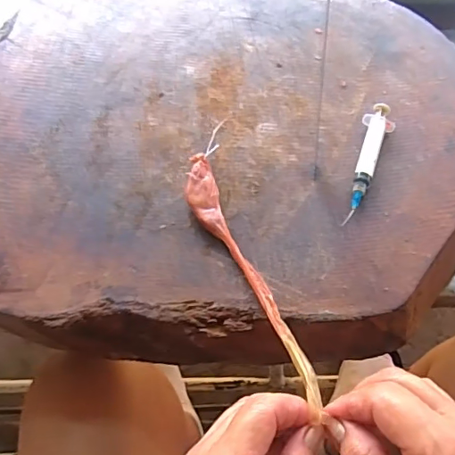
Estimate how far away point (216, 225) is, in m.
0.317
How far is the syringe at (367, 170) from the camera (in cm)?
38.4
